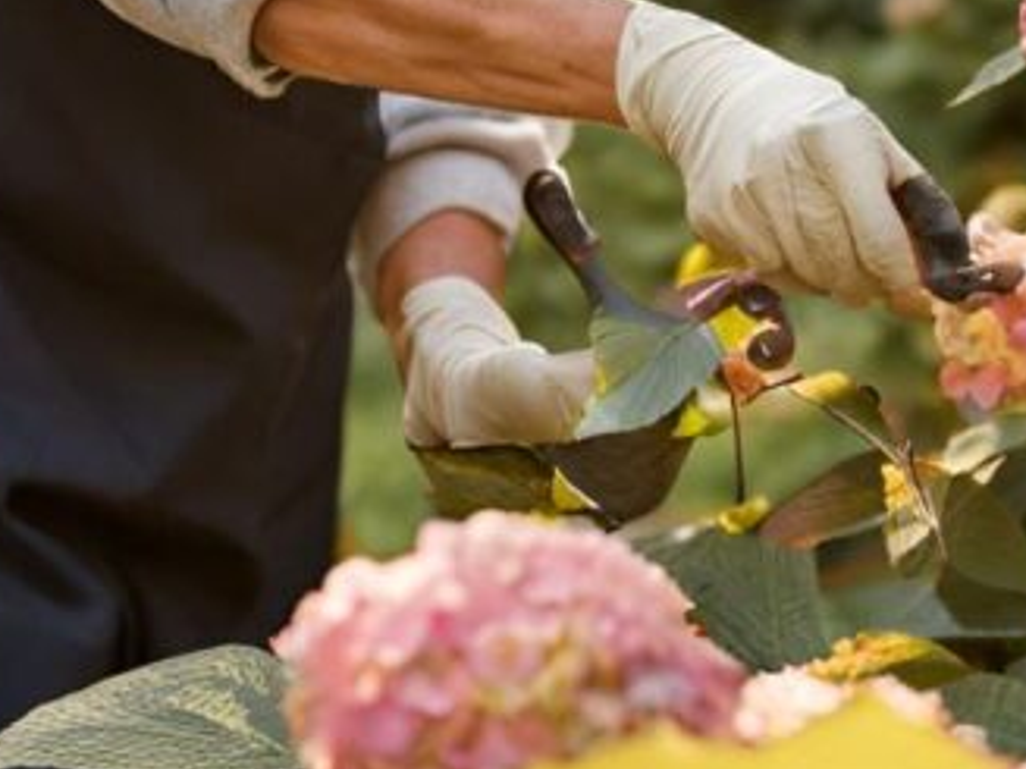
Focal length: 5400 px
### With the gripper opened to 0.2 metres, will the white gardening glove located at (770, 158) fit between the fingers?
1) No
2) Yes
2)

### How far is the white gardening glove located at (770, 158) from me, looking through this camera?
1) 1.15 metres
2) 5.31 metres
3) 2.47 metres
3)

